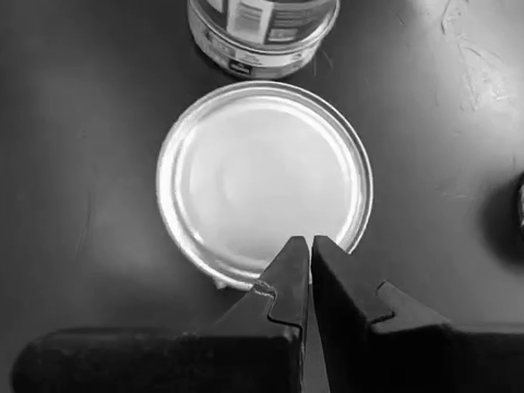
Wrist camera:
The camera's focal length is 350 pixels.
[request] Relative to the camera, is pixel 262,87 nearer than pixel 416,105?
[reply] yes
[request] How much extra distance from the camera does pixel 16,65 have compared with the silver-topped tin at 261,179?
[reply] 6.1 cm
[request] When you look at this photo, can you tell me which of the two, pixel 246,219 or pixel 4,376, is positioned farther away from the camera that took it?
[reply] pixel 4,376
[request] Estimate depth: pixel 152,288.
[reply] 18.5 cm
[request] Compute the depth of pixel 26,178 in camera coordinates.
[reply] 18.6 cm
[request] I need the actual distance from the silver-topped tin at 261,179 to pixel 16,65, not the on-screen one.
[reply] 15.9 cm
